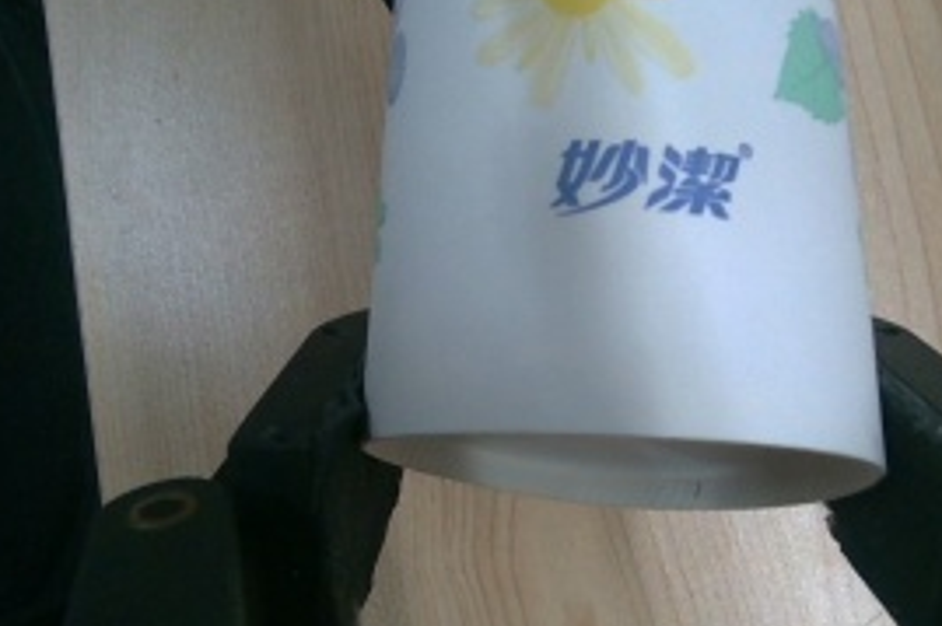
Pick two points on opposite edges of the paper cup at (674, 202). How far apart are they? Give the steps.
True span ≈ 4.5 cm
Edges: (383, 202), (856, 202)
Apparent span = 856 - 383 = 473 px
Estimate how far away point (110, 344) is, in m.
0.173
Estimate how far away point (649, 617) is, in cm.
16.7
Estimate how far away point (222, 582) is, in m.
0.057
